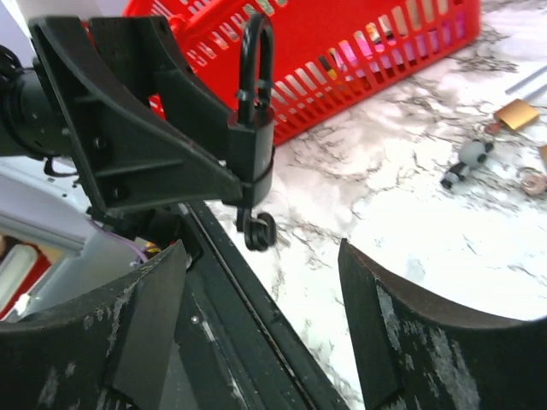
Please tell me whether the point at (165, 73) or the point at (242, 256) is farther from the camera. the point at (242, 256)
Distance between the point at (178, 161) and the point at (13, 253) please 88.9 in
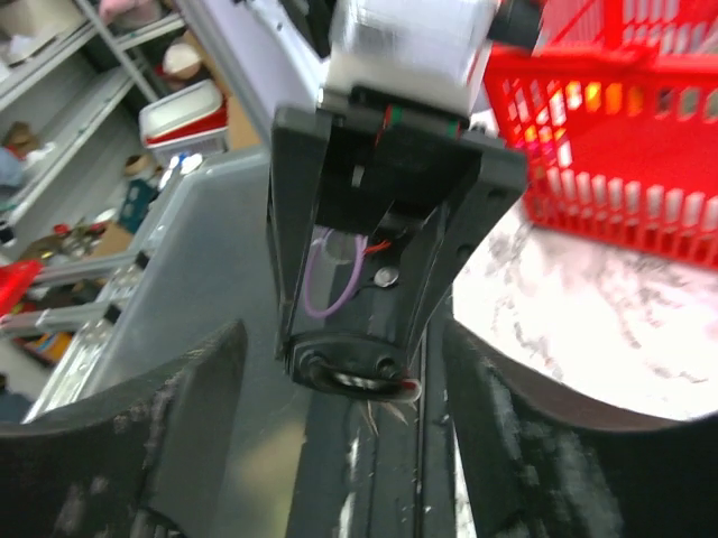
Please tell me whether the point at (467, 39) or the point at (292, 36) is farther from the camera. the point at (292, 36)
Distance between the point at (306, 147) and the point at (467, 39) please 2.7 in
